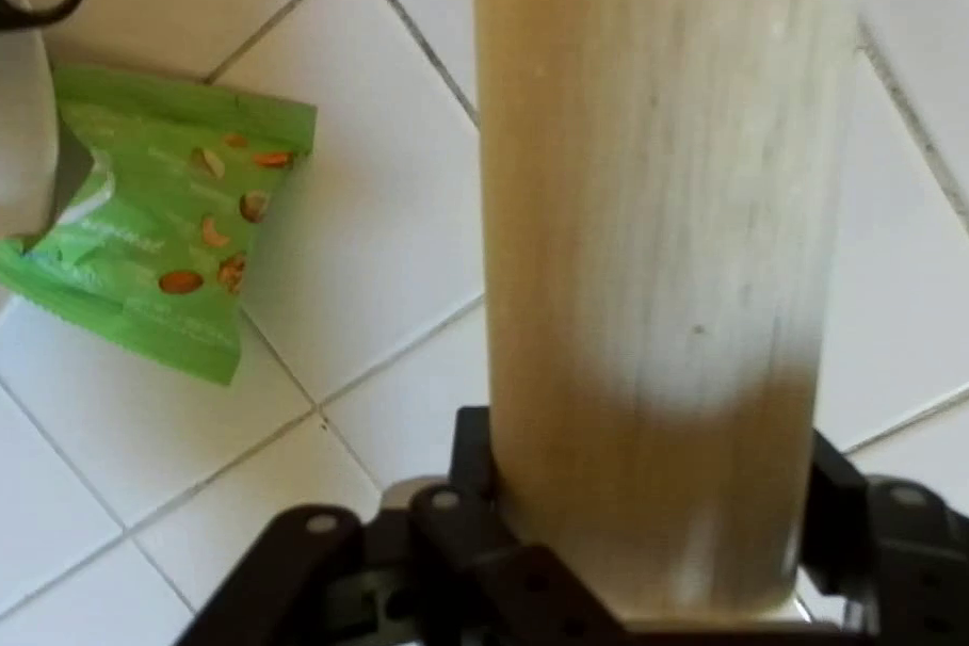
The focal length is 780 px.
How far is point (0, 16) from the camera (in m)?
0.220
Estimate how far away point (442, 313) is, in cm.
27.3
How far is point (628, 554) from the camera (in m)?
0.131
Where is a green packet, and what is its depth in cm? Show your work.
Location: (132, 269)
Opposite edges: (99, 333), (185, 82)
Apparent size = sqrt((185 - 99)^2 + (333 - 82)^2) = 265 px
Real size: about 8.8 cm
Distance = focal length * real size / apparent size = 780 * 8.8 / 265 = 25.9 cm
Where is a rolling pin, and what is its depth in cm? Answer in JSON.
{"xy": [663, 69], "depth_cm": 10.3}
